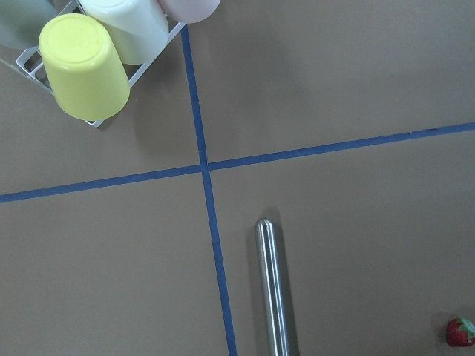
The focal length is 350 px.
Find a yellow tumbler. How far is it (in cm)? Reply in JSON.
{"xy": [87, 79], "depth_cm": 29.9}
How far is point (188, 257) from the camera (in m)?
0.425
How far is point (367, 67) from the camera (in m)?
0.448
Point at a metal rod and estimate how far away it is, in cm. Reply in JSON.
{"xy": [277, 334], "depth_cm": 40.1}
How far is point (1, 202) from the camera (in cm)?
42.8
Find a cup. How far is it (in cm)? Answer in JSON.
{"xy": [136, 24], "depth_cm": 31.4}
